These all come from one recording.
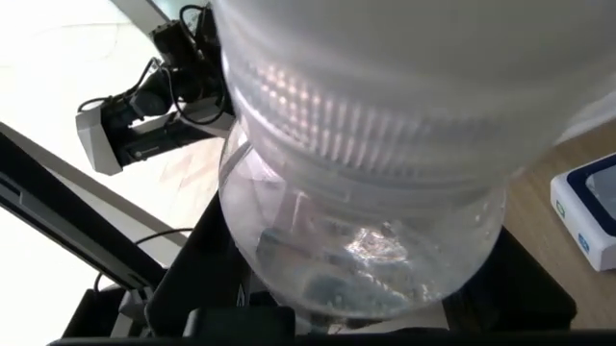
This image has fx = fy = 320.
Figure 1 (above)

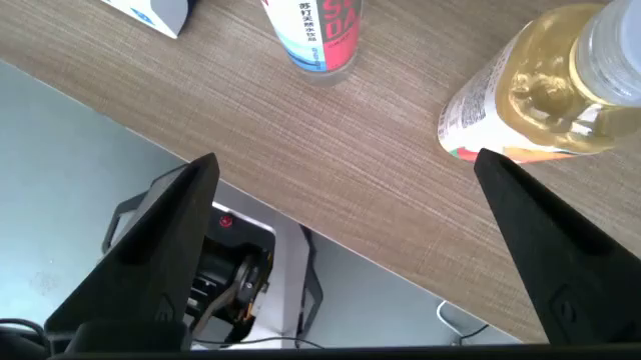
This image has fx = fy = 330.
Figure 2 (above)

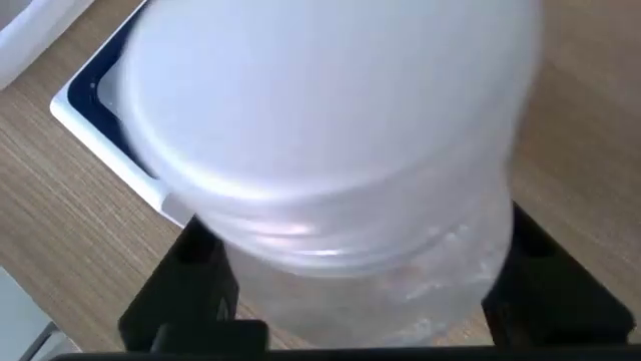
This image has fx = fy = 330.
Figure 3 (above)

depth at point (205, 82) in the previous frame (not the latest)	29.4 centimetres
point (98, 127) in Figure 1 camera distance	53.5 centimetres
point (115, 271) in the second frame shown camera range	7.1 centimetres
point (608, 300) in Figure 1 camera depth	29.8 centimetres
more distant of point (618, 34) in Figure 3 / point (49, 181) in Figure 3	point (618, 34) in Figure 3
